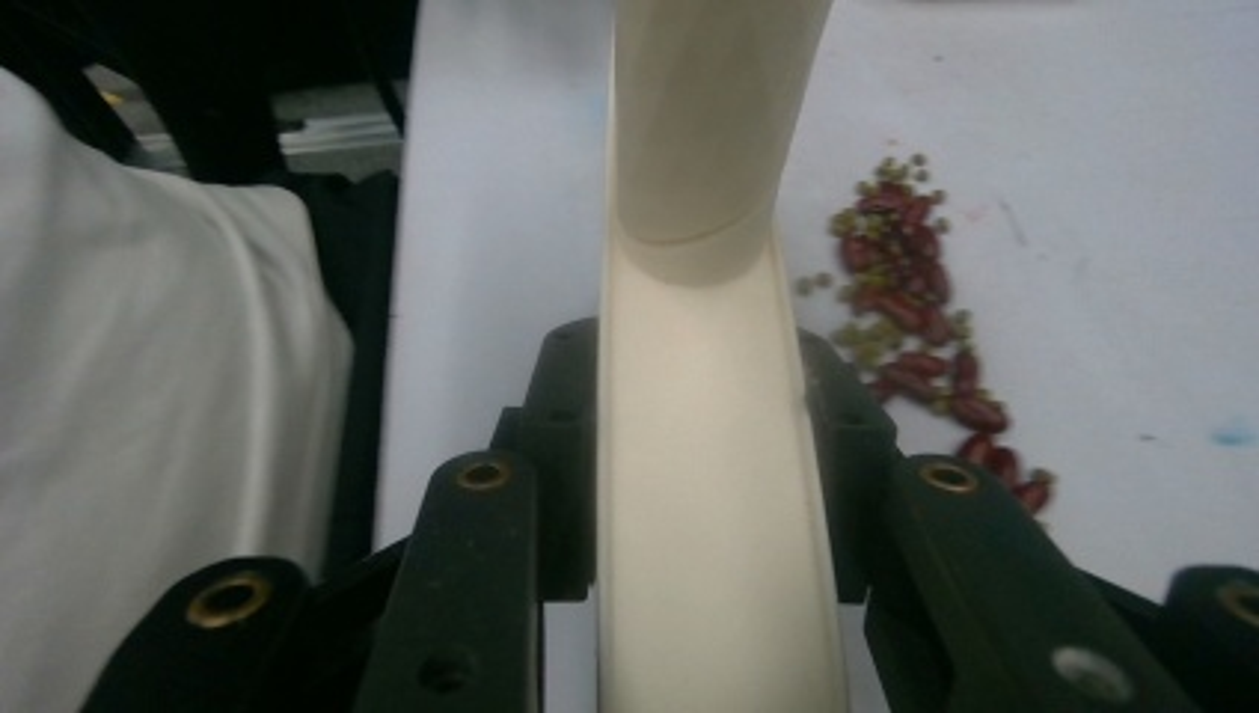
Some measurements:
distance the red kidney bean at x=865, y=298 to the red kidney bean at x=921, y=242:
33 millimeters
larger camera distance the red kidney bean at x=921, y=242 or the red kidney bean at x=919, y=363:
The red kidney bean at x=921, y=242
